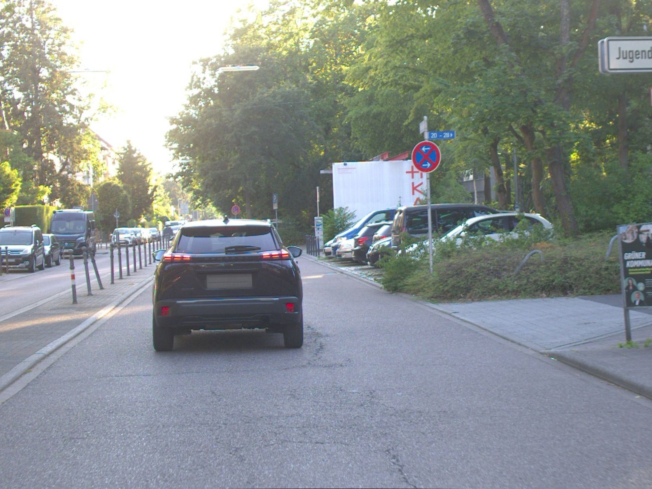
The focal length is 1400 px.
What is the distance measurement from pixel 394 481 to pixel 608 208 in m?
21.0

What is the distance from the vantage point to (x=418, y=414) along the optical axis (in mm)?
10840

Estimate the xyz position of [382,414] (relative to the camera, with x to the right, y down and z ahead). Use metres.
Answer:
(0.45, 1.32, 10.96)

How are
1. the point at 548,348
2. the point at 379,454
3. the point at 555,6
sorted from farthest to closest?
the point at 555,6 → the point at 548,348 → the point at 379,454

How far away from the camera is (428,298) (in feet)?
84.1

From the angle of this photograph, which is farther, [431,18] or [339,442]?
[431,18]

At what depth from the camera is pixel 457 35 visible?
119 feet

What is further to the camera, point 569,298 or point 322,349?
point 569,298

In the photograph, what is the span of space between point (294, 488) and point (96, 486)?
3.85 ft

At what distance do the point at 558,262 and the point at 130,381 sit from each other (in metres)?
11.6

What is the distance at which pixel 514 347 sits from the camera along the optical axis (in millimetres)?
16130

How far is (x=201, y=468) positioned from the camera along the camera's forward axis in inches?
341

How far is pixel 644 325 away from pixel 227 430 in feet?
28.1

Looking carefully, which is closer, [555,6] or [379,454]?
[379,454]

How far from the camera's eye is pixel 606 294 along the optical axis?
22460 millimetres

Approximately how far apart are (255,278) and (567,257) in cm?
939

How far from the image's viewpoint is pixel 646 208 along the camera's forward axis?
28.3 meters

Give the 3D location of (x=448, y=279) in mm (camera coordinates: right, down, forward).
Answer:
(2197, 623, 25134)

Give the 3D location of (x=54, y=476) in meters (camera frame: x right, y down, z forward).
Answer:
(-1.64, 1.39, 8.45)

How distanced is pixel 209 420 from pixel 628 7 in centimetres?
2332

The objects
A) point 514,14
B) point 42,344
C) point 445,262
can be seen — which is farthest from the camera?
point 514,14

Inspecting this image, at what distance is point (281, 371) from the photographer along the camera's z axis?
46.5 ft

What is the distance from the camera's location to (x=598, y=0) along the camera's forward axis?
2715 cm
